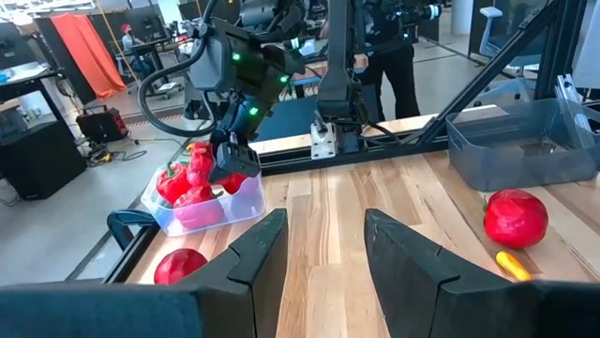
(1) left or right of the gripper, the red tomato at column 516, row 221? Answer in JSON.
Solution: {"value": "right"}
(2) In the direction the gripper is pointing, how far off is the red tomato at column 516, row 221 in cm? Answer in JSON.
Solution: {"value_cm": 20.6}
